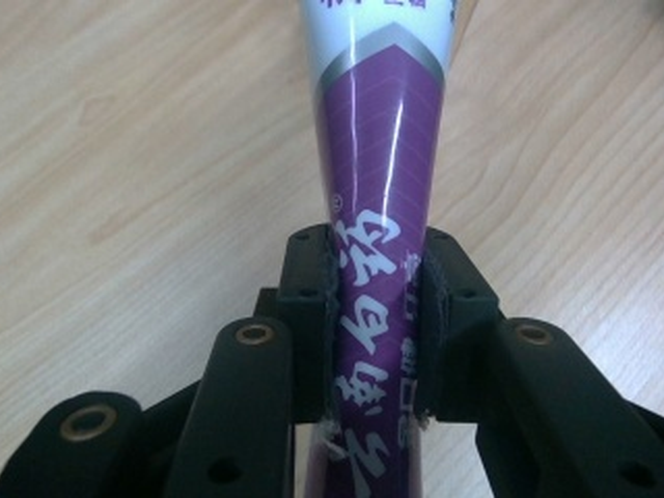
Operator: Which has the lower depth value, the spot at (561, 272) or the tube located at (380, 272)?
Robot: tube located at (380, 272)
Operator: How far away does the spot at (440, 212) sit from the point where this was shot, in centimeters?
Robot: 19.4
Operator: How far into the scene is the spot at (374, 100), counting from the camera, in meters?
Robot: 0.086
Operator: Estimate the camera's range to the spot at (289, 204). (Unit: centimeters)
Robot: 19.8
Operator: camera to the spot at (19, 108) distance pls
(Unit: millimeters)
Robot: 219
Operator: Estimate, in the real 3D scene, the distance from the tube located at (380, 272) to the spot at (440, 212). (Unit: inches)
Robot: 4.5
